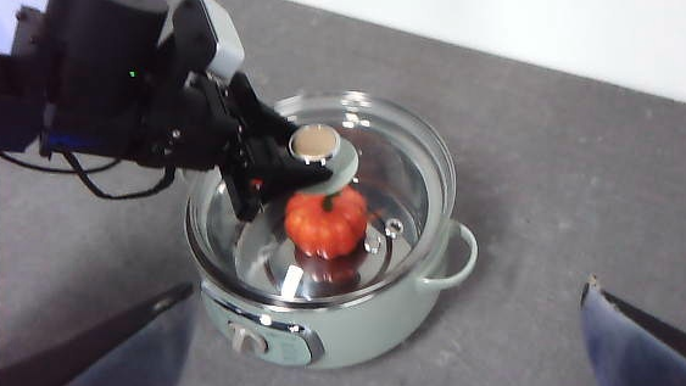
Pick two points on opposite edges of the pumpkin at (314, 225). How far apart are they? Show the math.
Real size ≈ 8.1 cm
Edges: (285, 229), (367, 219)
Size in pixels = √((367 - 285)² + (229 - 219)²) = 83 px
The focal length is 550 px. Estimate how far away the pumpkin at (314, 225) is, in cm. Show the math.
Distance from the camera = focal length × real size / size in pixels = 550 × 8.1 / 83 = 53.7 cm
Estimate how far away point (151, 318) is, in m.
0.105
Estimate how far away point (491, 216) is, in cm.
65.4
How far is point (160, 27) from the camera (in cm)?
34.4
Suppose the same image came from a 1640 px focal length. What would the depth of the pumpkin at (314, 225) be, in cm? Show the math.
Distance from the camera = focal length × real size / size in pixels = 1640 × 8.1 / 83 = 160.0 cm
